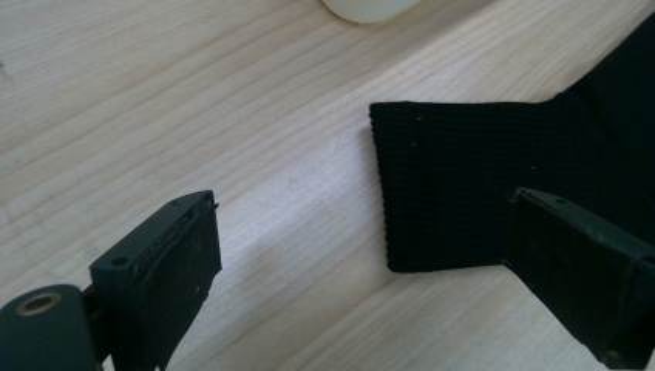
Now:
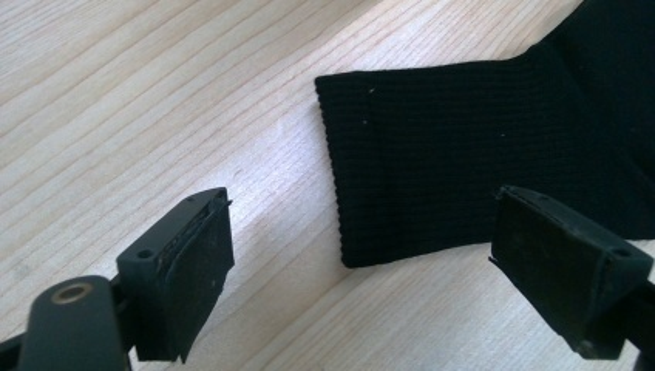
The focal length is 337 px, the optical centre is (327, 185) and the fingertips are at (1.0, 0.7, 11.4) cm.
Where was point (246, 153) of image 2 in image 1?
[301, 165]
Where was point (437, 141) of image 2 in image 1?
[476, 167]
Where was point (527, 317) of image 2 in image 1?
[556, 341]
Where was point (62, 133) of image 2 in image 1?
[142, 133]
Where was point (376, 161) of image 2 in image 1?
[421, 180]
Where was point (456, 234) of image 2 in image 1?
[489, 252]
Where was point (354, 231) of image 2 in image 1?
[401, 239]
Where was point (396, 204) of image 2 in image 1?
[438, 219]
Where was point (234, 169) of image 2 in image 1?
[289, 178]
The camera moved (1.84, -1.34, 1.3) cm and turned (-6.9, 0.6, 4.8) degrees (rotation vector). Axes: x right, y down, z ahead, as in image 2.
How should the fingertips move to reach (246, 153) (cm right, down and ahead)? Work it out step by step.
Same point in image 1: (301, 165)
Lens distortion: small
Without the rotation = (301, 165) rotated by (6.9, -0.6, -4.8) degrees = (294, 126)
Shift in x = 294 - 246 = 48 px
Pixels from centre = 294 - 327 = -33 px
Depth = (focal length * move right - pixels from centre * move ahead) / shift = (337 * 1.84 - (-33) * 1.3) / 48 = (620.08 - (-42.9)) / 48 = 662.98 / 48 = 13.8 cm
Right of the camera = (x - centre x) * depth / focal length = (246 - 327) * 13.8 / 337 = -3.3 cm
Down from the camera = (y - centre y) * depth / focal length = (153 - 185) * 13.8 / 337 = -1.3 cm
From the fingertips = (right, down, depth) - fingertips = (-3.3, -1.3, 13.8) - (1.0, 0.7, 11.4) = (-4.3, -2.0, 2.4) cm
If I closed now, would that point be between the fingertips? no
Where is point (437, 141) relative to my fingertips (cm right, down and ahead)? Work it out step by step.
Same point in image 1: (476, 167)
Lens distortion: small
Without the rotation = (476, 167) rotated by (6.9, -0.6, -4.8) degrees = (470, 114)
Shift in x = 470 - 437 = 33 px
Pixels from centre = 470 - 327 = 143 px
Depth = (focal length * move right - pixels from centre * move ahead) / shift = (337 * 1.84 - 143 * 1.3) / 33 = (620.08 - 185.9) / 33 = 434.18 / 33 = 13.2 cm
Right of the camera = (x - centre x) * depth / focal length = (437 - 327) * 13.2 / 337 = 4.3 cm
Down from the camera = (y - centre y) * depth / focal length = (141 - 185) * 13.2 / 337 = -1.7 cm
From the fingertips = (right, down, depth) - fingertips = (4.3, -1.7, 13.2) - (1.0, 0.7, 11.4) = (3.3, -2.4, 1.8) cm
If I closed now, would that point be between the fingertips? no
